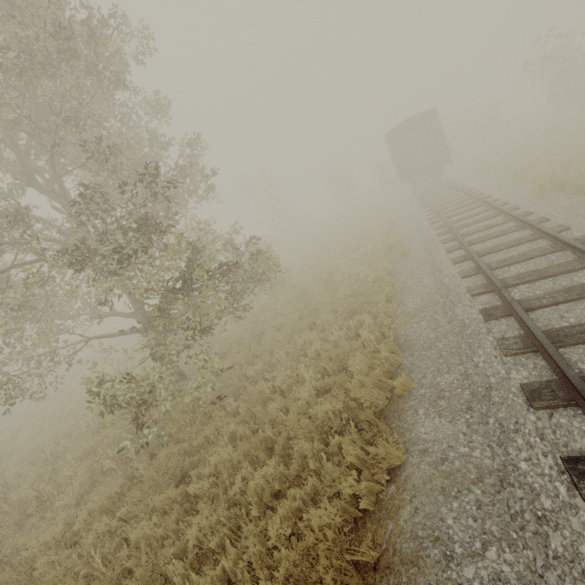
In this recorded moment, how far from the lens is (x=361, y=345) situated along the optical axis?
7.11 m

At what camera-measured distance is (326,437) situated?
536 centimetres

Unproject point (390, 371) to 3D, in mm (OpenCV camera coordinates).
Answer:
(1888, 1519, 5621)

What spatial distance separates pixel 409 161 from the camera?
21.0m

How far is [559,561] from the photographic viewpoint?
7.49 feet

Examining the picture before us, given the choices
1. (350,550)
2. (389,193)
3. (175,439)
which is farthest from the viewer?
(389,193)

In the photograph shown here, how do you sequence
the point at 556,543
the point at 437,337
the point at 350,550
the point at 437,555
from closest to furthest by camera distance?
the point at 556,543
the point at 437,555
the point at 350,550
the point at 437,337

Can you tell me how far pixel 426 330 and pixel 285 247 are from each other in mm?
24873

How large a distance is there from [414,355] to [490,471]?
8.08 feet

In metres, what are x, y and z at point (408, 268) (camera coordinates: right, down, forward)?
(3.79, -0.79, 9.59)

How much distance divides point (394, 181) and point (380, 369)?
3137 centimetres

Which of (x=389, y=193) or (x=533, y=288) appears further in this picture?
(x=389, y=193)

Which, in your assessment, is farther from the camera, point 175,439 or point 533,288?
point 175,439

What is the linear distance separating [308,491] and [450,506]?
6.81 ft

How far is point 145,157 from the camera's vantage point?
9938 millimetres

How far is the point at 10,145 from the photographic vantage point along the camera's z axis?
724cm

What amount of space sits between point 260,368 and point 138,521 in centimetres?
403

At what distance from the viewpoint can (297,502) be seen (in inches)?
162

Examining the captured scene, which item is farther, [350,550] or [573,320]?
[573,320]

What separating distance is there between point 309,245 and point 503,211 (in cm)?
1605

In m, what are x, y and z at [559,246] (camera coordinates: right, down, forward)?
(5.69, -0.98, 6.22)

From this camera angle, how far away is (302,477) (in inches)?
190
